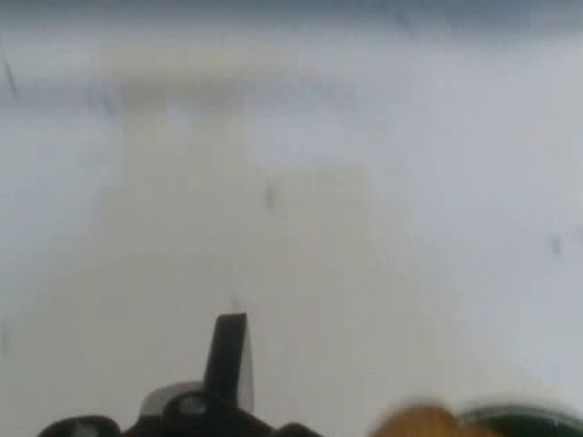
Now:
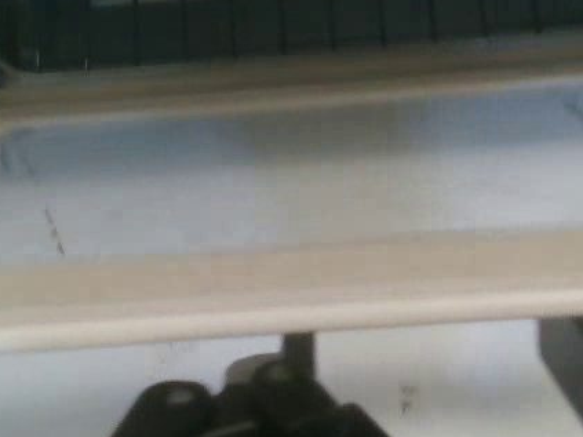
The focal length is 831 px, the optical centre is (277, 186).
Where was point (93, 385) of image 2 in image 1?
[13, 173]
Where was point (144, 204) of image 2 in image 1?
[70, 54]
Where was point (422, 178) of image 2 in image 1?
[286, 55]
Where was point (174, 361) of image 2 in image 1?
[81, 161]
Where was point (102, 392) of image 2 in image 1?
[20, 179]
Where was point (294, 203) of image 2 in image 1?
[188, 63]
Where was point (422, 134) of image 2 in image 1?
[288, 27]
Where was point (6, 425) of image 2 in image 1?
out of view
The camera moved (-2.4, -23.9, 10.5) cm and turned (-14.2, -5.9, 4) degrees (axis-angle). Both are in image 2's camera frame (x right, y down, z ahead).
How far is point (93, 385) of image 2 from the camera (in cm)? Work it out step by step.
Same point in image 1: (13, 173)
Lens distortion: small
Corrected for the turn = (13, 173) rotated by (14.2, 5.9, -4) degrees = (90, -19)
Parallax in y = -19 - 385 = -404 px
Pixels from centre = -19 - 186 = -205 px
Depth = (focal length · move down - pixels from centre · move ahead) / parallax = (831 · (-23.9) - (-205) · 10.5) / (-404) = (-19860.9 - (-2152.5)) / (-404) = -17708.4 / (-404) = 43.8 cm
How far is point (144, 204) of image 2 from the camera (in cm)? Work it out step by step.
Same point in image 1: (70, 54)
Lens distortion: small
Corrected for the turn = (70, 54) rotated by (14.2, 5.9, -4) degrees = (131, -152)
Parallax in y = -152 - 204 = -356 px
Pixels from centre = -152 - 186 = -338 px
Depth = (focal length · move down - pixels from centre · move ahead) / parallax = (831 · (-23.9) - (-338) · 10.5) / (-356) = (-19860.9 - (-3549)) / (-356) = -16311.9 / (-356) = 45.8 cm
